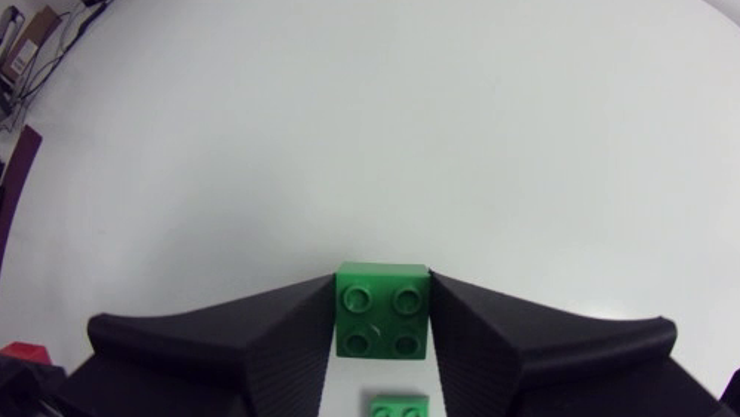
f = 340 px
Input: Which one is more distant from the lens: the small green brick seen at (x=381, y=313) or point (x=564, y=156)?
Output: point (x=564, y=156)
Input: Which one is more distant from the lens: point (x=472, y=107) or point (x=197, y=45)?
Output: point (x=197, y=45)
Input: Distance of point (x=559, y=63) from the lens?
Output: approx. 22.7cm
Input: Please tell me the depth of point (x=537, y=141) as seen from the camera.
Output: approx. 21.0cm
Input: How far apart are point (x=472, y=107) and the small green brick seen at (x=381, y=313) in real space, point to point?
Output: approx. 17.9cm
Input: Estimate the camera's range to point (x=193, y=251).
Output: approx. 23.9cm
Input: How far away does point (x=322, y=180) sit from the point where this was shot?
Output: approx. 23.4cm
